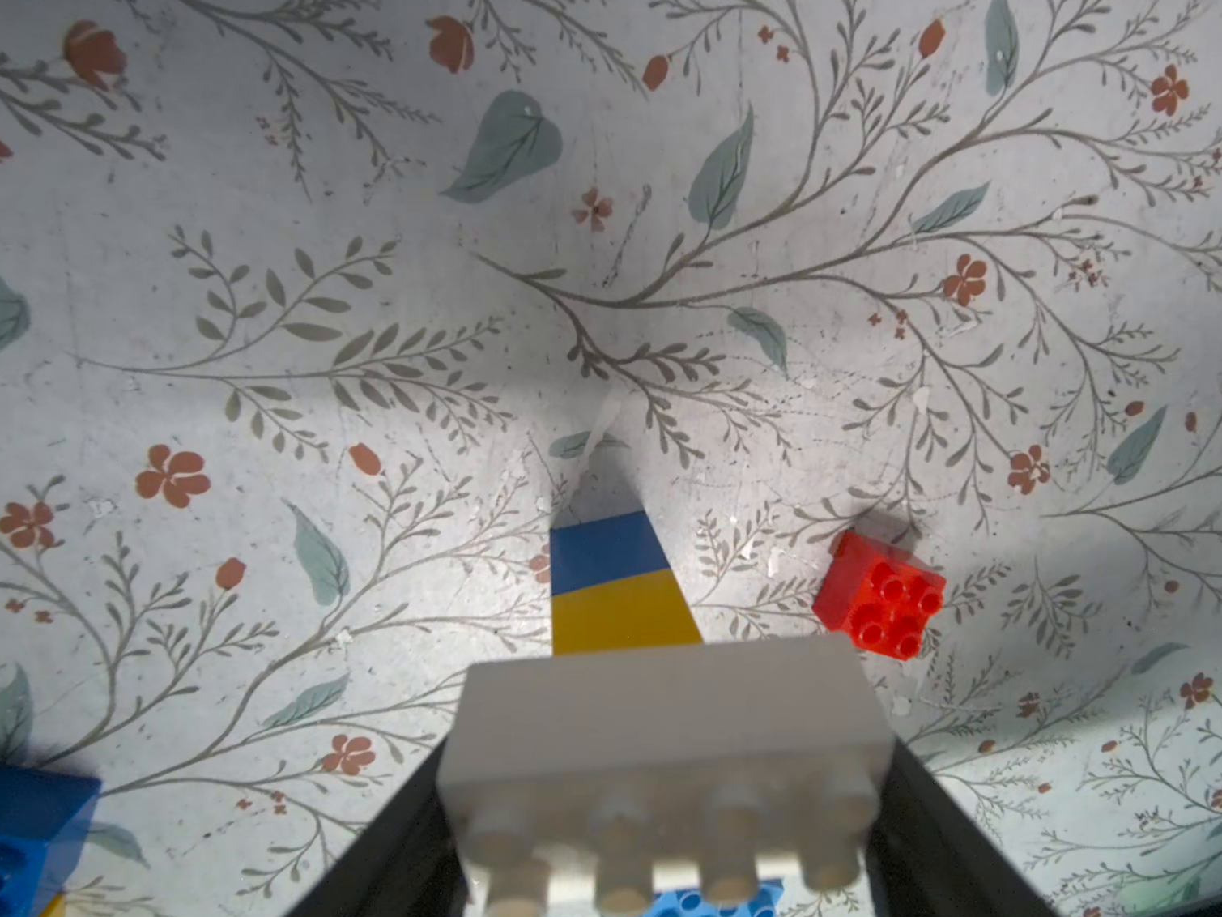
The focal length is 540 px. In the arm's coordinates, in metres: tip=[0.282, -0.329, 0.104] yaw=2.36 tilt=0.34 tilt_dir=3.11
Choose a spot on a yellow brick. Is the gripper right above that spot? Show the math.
Yellow brick: pixel (620, 614)
Where the gripper would land: (664, 749)
Error right in the picture ≈ -0.001 m
Error up in the picture ≈ 0.004 m
Picture right, in the arm's axes = (cos(yaw), sin(yaw)) = (cos(2.36), sin(2.36)) = (-0.710, 0.704)
Picture up, in the arm's axes = (-sin(yaw), cos(yaw)) = (-0.704, -0.710)
Move = error right × picture right + error up × picture up = -0.001 × (-0.710, 0.704) + 0.004 × (-0.704, -0.710) = (-0.002, -0.004) m
New position = tip + move = (0.282, -0.329) + (-0.002, -0.004) = (0.280, -0.333) m
Distance to move = √((-0.002)² + (-0.004)²) = 0.004 m
Lined up (within 0.02 m)? 0.004 < 0.02, so yes
